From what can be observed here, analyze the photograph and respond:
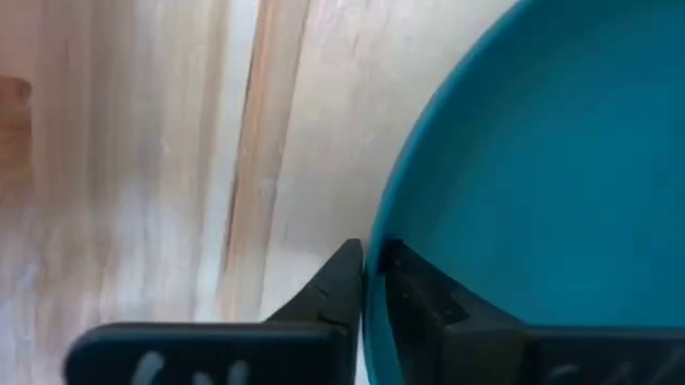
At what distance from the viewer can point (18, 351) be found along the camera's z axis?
9.4cm

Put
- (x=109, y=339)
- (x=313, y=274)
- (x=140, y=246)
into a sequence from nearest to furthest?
1. (x=109, y=339)
2. (x=140, y=246)
3. (x=313, y=274)

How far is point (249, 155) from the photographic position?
96 millimetres

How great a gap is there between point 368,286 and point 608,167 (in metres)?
0.092

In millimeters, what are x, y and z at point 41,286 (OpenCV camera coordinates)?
(-80, 24, 90)

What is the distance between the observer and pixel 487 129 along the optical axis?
0.104 m

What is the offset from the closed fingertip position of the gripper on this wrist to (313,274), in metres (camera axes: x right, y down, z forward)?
(-0.021, 0.007, 0.007)

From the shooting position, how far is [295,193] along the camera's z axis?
0.104 m

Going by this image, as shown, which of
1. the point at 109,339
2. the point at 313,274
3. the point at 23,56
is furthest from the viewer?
the point at 313,274

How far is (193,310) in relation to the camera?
10.7cm

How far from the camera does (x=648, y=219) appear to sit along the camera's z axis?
0.125 metres

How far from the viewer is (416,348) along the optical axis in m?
0.071

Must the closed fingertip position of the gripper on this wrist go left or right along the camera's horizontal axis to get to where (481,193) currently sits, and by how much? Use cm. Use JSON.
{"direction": "right", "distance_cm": 3.4}

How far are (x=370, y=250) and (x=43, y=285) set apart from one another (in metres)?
0.088

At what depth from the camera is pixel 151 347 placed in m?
0.034

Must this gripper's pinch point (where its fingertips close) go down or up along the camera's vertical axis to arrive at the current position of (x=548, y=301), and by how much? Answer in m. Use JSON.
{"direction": "down", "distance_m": 0.020}

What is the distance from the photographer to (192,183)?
0.093 m

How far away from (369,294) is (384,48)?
0.225 feet

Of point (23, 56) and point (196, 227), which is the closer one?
point (23, 56)

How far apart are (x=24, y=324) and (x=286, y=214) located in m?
0.075

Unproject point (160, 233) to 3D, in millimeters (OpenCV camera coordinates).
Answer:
(-51, 11, 95)

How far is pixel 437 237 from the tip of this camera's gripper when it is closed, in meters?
0.020

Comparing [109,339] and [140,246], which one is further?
[140,246]

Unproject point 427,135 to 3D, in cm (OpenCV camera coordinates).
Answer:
(2.4, -1.7, 9.9)

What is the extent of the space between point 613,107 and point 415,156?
6.8 cm

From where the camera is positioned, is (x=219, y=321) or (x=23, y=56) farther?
(x=219, y=321)
